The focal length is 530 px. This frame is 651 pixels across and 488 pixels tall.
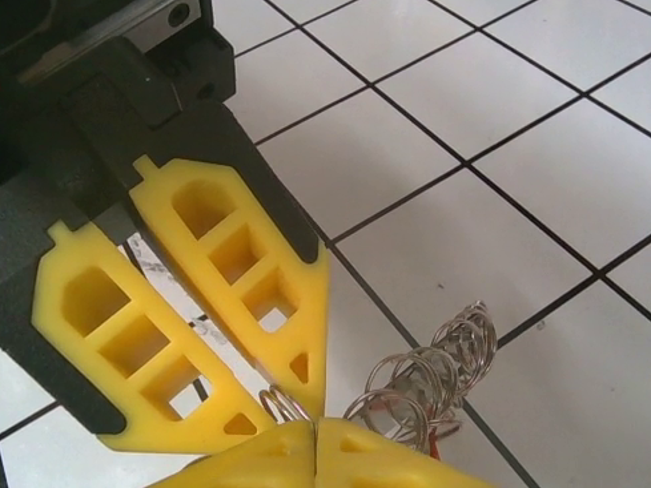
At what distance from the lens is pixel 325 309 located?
0.110 meters

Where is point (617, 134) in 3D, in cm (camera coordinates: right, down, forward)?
(17.8, -6.7, 32.8)

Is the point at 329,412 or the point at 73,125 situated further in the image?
the point at 329,412

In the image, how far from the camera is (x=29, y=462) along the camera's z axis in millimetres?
243

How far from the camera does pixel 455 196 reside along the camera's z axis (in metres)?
0.313

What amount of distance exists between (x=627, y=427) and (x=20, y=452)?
0.280 metres

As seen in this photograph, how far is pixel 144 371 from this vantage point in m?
0.097

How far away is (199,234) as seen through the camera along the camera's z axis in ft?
0.364

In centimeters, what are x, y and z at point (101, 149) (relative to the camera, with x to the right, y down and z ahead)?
(-4.2, -1.8, 9.8)

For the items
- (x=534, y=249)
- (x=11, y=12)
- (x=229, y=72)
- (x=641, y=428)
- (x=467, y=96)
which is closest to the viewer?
(x=11, y=12)

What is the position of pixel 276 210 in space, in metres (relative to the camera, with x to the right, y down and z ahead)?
(-0.010, -0.007, 0.109)

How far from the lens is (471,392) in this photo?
0.243 metres

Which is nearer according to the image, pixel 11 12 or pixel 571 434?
pixel 11 12

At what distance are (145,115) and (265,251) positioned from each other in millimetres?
36

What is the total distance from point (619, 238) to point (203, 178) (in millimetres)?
255

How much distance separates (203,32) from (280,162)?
0.213 metres

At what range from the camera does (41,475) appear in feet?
0.783

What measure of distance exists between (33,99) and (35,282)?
35 mm

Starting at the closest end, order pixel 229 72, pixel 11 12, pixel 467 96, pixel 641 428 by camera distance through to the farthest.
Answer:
pixel 11 12
pixel 229 72
pixel 641 428
pixel 467 96

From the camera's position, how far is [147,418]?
0.317 ft

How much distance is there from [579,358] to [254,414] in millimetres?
198

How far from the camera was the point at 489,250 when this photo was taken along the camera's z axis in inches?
11.35
